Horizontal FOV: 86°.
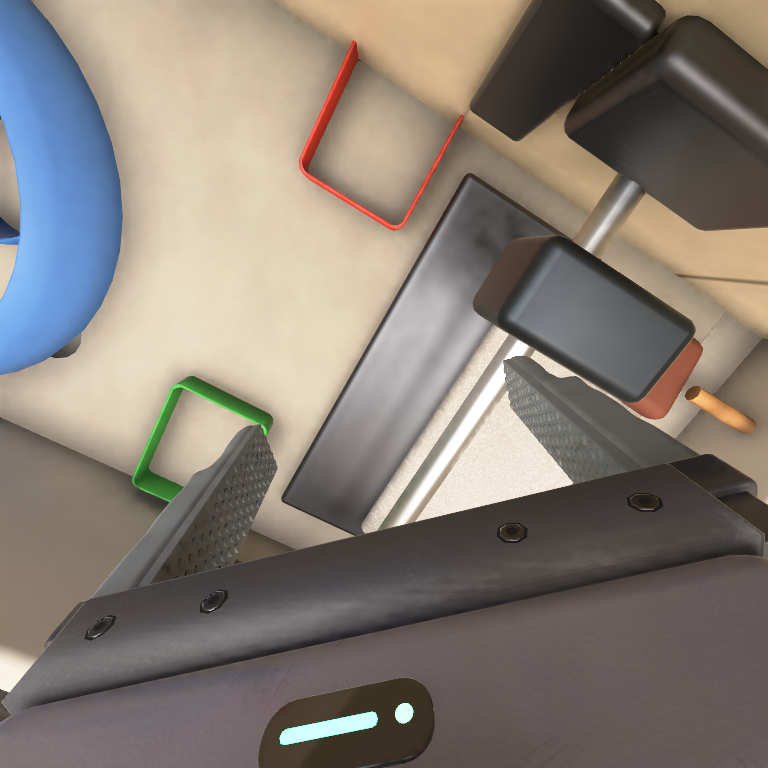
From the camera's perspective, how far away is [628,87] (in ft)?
0.541

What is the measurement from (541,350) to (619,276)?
0.154ft

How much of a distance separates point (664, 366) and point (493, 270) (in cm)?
10.1

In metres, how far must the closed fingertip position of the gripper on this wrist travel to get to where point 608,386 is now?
0.113

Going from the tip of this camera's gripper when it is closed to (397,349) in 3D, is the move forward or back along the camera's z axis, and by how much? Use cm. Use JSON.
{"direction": "forward", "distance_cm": 21.1}

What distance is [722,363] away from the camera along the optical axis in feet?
1.404

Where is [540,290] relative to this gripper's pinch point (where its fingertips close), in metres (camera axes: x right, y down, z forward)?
(0.071, -0.057, 0.002)

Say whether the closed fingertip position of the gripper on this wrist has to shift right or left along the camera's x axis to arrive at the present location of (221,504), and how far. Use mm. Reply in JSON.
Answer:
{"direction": "left", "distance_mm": 55}

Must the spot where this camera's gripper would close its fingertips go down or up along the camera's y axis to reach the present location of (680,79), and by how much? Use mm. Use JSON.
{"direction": "up", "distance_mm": 124}

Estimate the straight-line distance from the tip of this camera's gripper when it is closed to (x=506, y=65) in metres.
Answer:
0.191

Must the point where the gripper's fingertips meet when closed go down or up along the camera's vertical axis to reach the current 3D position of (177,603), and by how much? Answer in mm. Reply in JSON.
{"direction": "down", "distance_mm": 23}

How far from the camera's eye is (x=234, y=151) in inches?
13.94

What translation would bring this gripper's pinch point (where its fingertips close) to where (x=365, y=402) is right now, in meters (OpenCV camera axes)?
(-0.019, 0.004, 0.228)

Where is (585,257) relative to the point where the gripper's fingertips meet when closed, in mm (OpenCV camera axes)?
(90, -71, -2)

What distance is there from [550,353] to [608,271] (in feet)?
0.144

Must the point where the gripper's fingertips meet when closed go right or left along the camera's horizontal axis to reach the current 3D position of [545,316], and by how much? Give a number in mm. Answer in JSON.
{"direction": "right", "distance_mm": 74}

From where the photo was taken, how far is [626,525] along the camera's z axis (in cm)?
6.0

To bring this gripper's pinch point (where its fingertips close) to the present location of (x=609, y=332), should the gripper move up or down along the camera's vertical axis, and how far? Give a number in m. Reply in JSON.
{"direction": "up", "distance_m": 0.039}

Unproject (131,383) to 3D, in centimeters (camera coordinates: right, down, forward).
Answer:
(-25.8, -0.1, 41.8)

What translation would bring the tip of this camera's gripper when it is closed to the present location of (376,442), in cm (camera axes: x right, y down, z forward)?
(-0.9, 4.7, 24.2)
